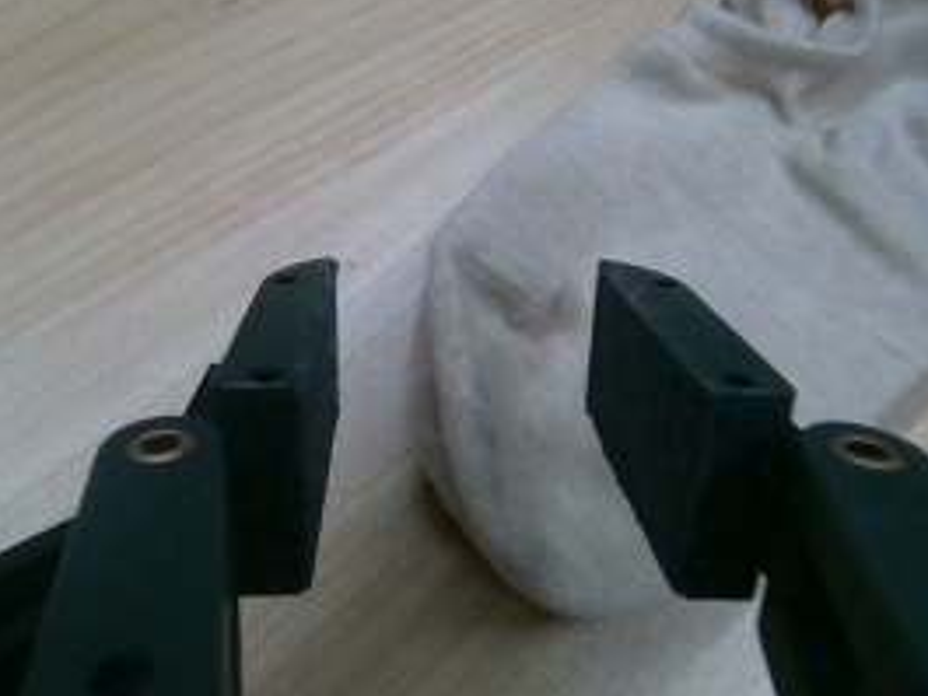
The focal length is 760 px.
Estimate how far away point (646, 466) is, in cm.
8.3
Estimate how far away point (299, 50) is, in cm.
18.6
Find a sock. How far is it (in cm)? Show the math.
Position in the image: (803, 152)
Opposite edges: (593, 88), (884, 410)
Size in the image = sqrt((884 - 593)**2 + (410 - 88)**2) = 434 px
Physical size ~ 9.0 cm
Distance from the camera = focal length * physical size / size in the image = 760 * 9.0 / 434 = 15.8 cm
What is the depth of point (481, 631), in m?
0.122
